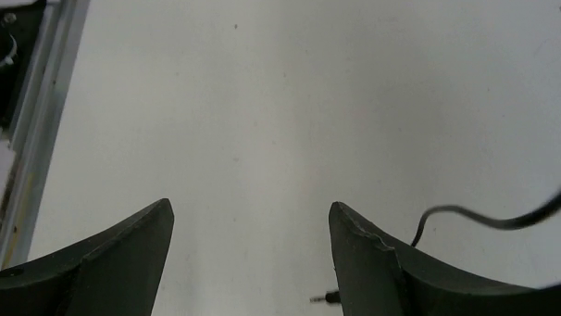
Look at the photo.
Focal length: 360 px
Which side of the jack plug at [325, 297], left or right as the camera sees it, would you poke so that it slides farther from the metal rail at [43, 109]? Left
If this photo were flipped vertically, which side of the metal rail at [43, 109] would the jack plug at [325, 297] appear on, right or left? Right
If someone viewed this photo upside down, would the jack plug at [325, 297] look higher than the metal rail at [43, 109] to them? Yes
